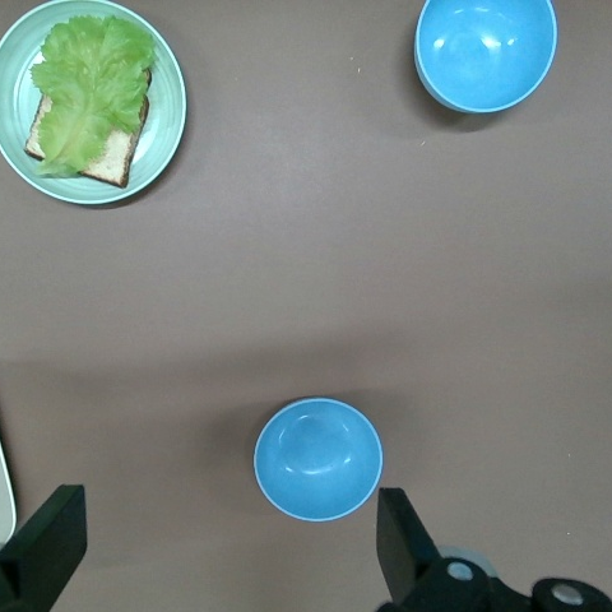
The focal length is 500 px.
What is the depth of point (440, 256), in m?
0.535
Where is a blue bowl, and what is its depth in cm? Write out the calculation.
Pixel: (319, 453)
Edges: (273, 504), (363, 415)
Span in the image = √((363 − 273)² + (504 − 415)²) = 127 px
Actual span ≈ 13.3 cm
Depth = focal length × actual span ÷ span in the image = 500 × 13.3 ÷ 127 = 52.4 cm
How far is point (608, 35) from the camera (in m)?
0.506
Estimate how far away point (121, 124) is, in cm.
49.2
